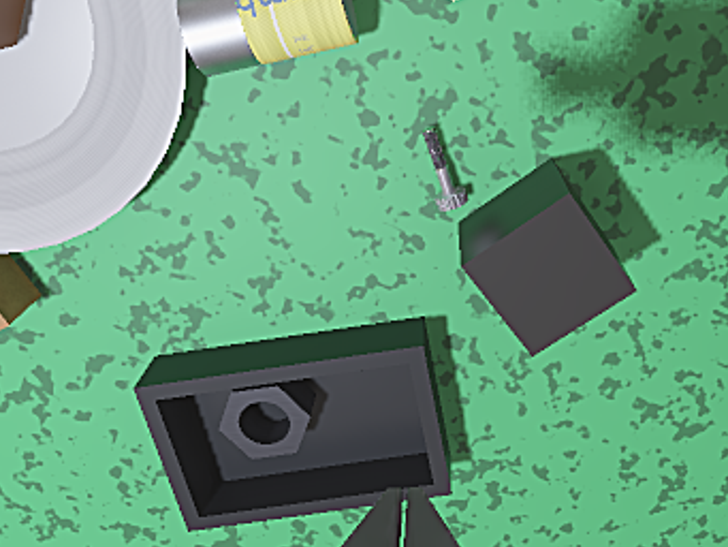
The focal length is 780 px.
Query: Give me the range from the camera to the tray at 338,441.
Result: 40.5 centimeters.
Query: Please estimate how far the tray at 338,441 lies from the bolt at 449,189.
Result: 14.9 centimeters.
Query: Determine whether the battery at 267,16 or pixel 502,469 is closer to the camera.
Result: The battery at 267,16.
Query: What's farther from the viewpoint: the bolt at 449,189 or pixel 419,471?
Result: Pixel 419,471.
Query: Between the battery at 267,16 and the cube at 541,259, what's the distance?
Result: 13.8 centimeters.
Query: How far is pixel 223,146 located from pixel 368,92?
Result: 6.8 centimeters.
